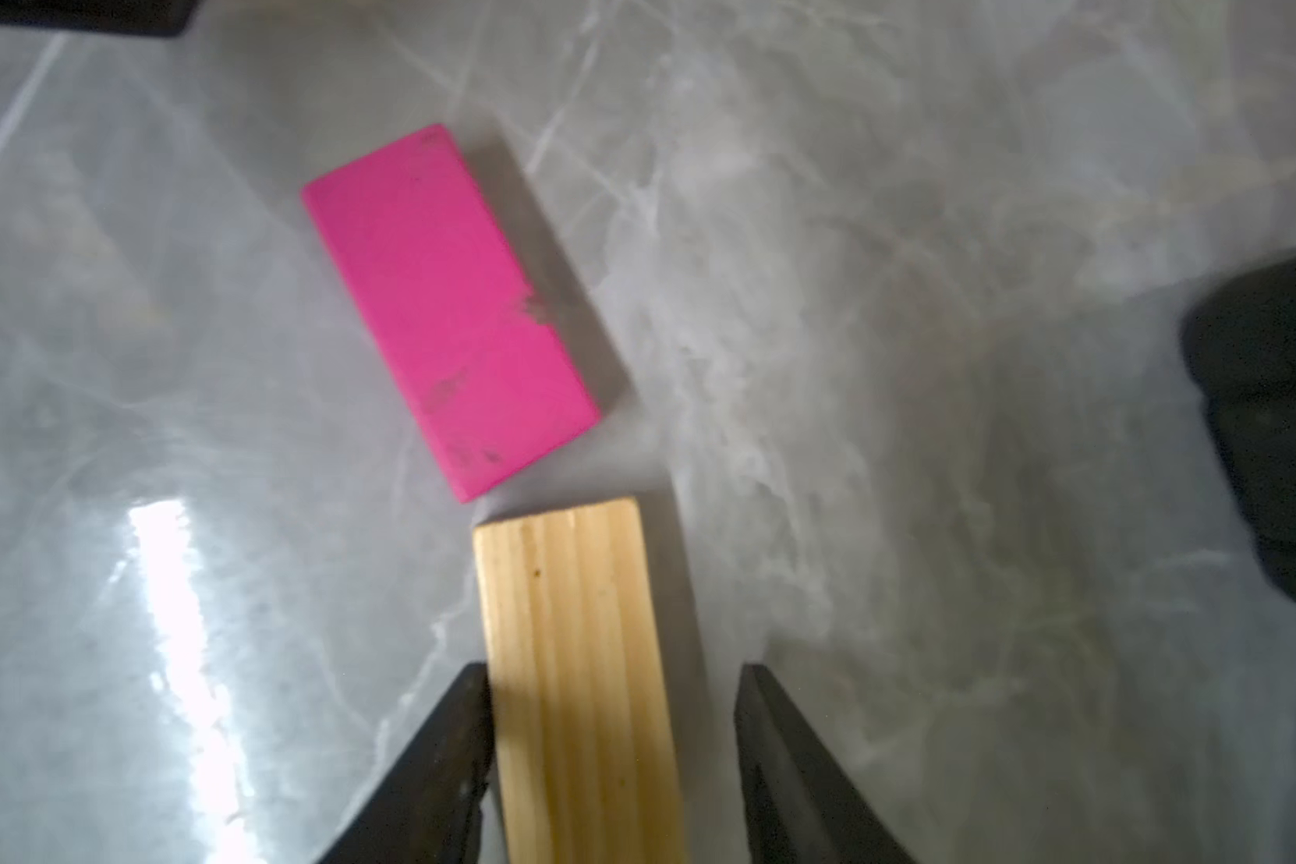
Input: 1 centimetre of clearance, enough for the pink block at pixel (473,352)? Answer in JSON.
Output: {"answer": false}
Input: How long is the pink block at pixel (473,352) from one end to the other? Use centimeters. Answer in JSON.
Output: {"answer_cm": 5.9}
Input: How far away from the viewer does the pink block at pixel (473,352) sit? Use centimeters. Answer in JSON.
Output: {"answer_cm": 9.2}
